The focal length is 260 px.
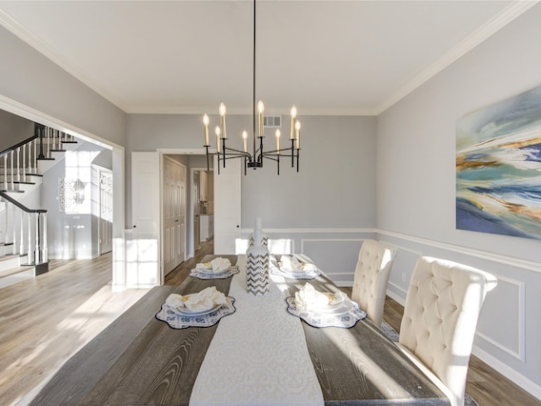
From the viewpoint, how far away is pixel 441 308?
1223 millimetres

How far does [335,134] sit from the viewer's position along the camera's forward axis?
415cm

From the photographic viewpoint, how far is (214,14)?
200 centimetres

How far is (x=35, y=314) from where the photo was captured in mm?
2905

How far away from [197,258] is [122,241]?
88.9 inches

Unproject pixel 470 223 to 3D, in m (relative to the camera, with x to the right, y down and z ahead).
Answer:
(1.74, 0.18, 2.40)

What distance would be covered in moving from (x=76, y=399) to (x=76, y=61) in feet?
9.73

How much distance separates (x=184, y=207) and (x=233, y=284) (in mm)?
4162

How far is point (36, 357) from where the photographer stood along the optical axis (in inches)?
83.0

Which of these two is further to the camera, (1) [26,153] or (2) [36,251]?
(1) [26,153]

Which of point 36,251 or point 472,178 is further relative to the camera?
point 36,251

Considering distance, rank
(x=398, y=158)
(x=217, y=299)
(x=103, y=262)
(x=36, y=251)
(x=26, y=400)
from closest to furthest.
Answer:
(x=217, y=299) → (x=26, y=400) → (x=398, y=158) → (x=36, y=251) → (x=103, y=262)

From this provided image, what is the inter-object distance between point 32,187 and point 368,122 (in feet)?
22.6

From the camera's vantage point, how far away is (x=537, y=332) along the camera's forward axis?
189 centimetres

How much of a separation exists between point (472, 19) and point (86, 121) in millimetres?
3920

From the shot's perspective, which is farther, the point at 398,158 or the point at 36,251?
the point at 36,251

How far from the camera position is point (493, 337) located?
86.5 inches

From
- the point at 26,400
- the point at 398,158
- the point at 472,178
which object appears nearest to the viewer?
the point at 26,400

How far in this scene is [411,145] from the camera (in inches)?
130

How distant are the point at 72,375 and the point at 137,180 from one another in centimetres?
292

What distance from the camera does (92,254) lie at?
19.0 ft

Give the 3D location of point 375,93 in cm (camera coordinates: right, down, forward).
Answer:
(138, -144, 355)

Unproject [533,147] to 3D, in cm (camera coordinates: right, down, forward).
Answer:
(178, -38, 188)
